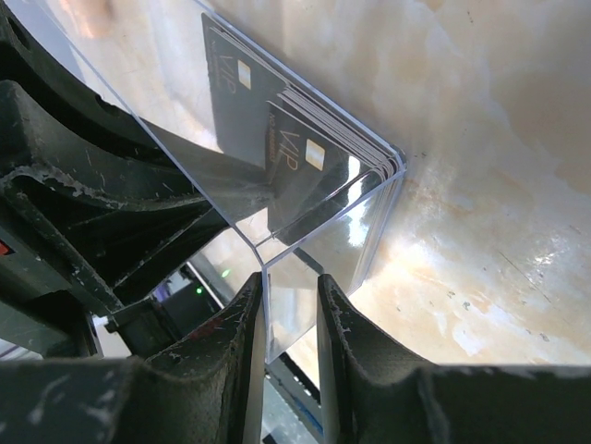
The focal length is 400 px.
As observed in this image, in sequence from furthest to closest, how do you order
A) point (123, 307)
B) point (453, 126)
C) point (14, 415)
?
point (123, 307), point (453, 126), point (14, 415)

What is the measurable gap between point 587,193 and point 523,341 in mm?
63

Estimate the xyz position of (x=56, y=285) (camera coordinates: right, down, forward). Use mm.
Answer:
(-66, 17, 111)

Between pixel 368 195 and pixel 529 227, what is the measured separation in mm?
50

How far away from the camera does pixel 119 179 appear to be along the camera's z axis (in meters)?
0.11

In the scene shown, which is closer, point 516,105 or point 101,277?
point 516,105

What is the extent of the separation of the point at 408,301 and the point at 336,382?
0.341 feet

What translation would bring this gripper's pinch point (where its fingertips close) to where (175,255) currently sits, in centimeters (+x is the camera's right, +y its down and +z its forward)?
(-4.8, -0.8, 1.4)

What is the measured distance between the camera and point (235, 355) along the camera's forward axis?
76 mm

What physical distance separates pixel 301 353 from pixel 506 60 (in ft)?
1.06

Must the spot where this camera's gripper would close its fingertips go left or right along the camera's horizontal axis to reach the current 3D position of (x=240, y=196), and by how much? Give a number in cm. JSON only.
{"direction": "left", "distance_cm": 2.1}

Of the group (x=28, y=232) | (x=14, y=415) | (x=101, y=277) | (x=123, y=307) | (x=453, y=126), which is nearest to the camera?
(x=14, y=415)

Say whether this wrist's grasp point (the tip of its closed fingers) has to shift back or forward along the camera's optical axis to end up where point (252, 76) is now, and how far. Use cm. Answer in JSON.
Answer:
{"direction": "forward", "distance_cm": 2.5}

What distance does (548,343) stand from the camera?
0.12 m

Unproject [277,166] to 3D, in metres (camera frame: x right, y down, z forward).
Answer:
(-0.007, -0.023, 0.169)

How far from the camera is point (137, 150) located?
0.13 meters

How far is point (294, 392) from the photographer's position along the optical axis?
0.47 meters

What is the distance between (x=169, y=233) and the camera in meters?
0.15

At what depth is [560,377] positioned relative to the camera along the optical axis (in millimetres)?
32

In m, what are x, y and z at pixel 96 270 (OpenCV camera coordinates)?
(-0.066, 0.016, 0.134)

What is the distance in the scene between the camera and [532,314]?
0.407ft

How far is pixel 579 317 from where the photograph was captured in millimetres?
110

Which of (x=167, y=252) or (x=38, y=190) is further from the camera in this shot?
(x=167, y=252)

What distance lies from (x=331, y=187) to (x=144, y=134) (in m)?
0.07

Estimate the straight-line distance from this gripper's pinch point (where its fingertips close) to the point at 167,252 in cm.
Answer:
5.2

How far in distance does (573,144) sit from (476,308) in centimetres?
7.4

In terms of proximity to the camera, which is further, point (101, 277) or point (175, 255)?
point (175, 255)
